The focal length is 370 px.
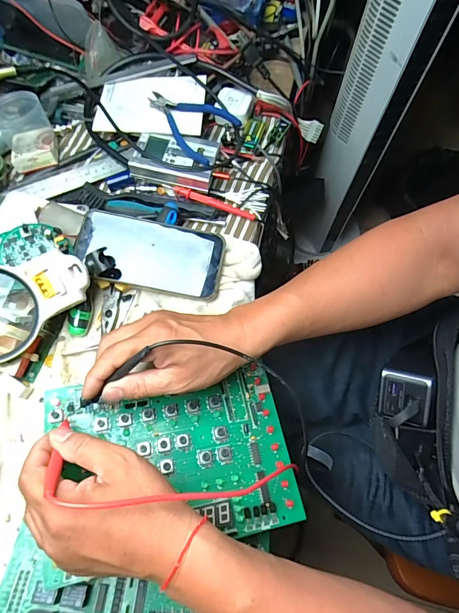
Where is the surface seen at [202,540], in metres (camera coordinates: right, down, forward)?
(-0.018, 0.159, 0.255)

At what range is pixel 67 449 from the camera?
0.28 m

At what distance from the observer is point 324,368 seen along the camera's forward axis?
0.45 meters

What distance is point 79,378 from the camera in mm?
408

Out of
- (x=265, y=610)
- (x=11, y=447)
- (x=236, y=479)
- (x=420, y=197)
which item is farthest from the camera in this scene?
(x=420, y=197)

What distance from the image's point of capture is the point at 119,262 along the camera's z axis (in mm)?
427

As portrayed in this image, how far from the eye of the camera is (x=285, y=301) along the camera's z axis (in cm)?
34.9

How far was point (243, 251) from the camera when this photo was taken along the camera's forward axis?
0.45 metres

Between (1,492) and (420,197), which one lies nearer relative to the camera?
(1,492)

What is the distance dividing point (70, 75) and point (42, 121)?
0.08m

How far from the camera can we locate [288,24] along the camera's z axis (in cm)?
59.1

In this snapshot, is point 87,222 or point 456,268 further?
point 87,222

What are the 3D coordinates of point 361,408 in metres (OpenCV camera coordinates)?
(0.167, 0.129, 0.473)

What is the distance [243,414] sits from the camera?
0.37 metres

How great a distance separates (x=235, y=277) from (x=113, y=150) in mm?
246

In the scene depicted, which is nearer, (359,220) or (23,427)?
(23,427)

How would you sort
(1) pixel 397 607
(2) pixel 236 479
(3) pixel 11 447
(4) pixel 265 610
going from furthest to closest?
(3) pixel 11 447, (2) pixel 236 479, (1) pixel 397 607, (4) pixel 265 610

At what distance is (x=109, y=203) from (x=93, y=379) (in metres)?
0.25

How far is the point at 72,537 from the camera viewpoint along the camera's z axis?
0.24 m

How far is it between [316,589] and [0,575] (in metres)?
0.29

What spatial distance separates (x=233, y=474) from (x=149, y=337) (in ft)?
0.50

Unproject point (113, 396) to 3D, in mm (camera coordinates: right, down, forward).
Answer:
(-98, 75, 313)

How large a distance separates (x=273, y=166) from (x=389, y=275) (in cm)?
25.1
